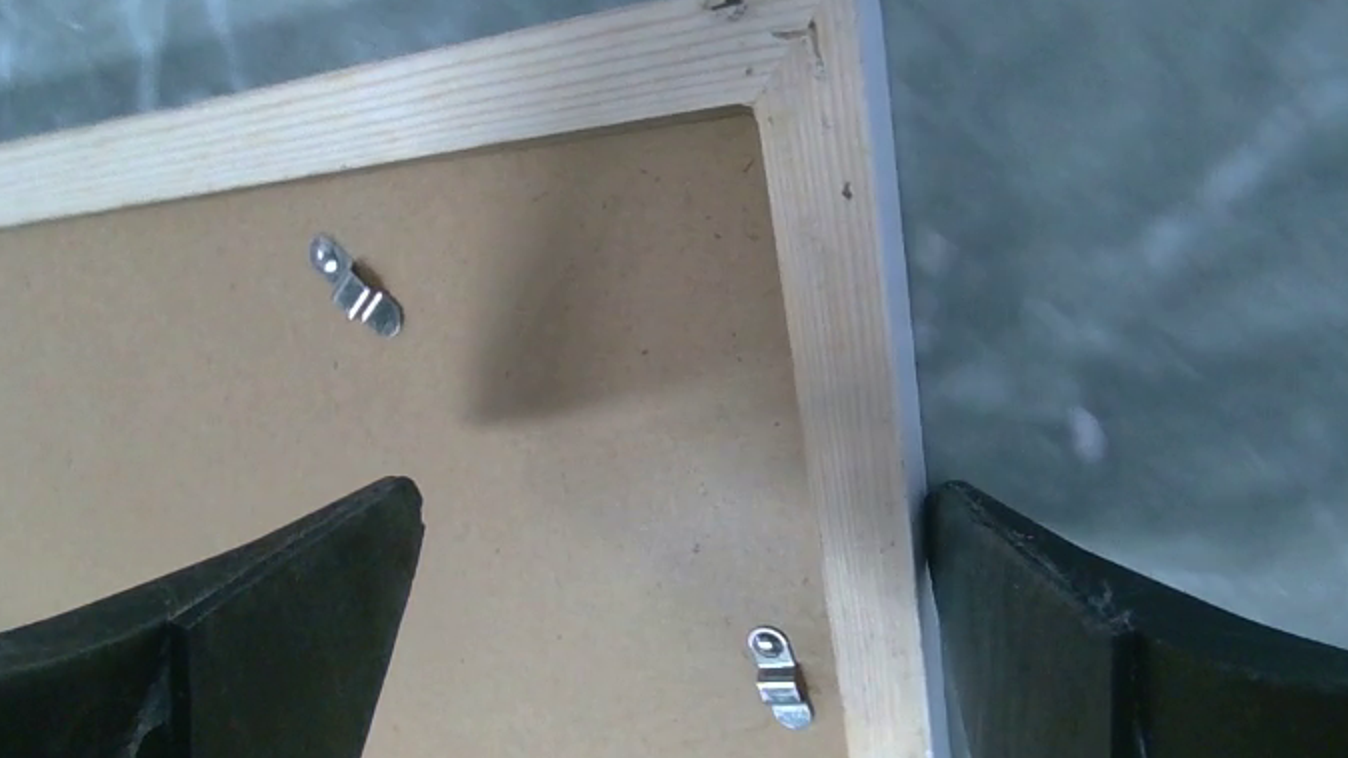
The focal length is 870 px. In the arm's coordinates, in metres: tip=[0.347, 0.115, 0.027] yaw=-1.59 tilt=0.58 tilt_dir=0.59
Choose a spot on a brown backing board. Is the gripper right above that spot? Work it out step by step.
Brown backing board: pixel (131, 399)
Spot straight below the gripper: (689, 476)
Error right in the image ≈ -0.139 m
Error up in the image ≈ -0.005 m (measured in the arm's xy plane; from this camera angle, the point appears above the landing spot)
Image right, in the arm's axes = (cos(yaw), sin(yaw)) = (cos(-1.59), sin(-1.59)) = (-0.019, -1.000)
Image up, in the arm's axes = (-sin(yaw), cos(yaw)) = (1.000, -0.019)
Move = error right × image right + error up × image up = -0.139 × (-0.019, -1.000) + (-0.005) × (1.000, -0.019) = (-0.002, 0.139) m
Target = tip + move = (0.347, 0.115) + (-0.002, 0.139) = (0.345, 0.254) m
Distance to move = √((-0.002)² + 0.139²) = 0.139 m
Lined up (within 0.02 m)? 0.139 ≥ 0.02, so no
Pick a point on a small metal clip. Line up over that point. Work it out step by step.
Small metal clip: pixel (361, 299)
Spot straight below the gripper: (689, 476)
Error right in the image ≈ -0.068 m
Error up in the image ≈ 0.026 m
Image right, in the arm's axes = (cos(yaw), sin(yaw)) = (cos(-1.59), sin(-1.59)) = (-0.019, -1.000)
Image up, in the arm's axes = (-sin(yaw), cos(yaw)) = (1.000, -0.019)
Move = error right × image right + error up × image up = -0.068 × (-0.019, -1.000) + 0.026 × (1.000, -0.019) = (0.027, 0.068) m
Target = tip + move = (0.347, 0.115) + (0.027, 0.068) = (0.374, 0.183) m
Distance to move = √(0.027² + 0.068²) = 0.073 m
Already lined up (within 0.02 m)? 0.073 ≥ 0.02, so no
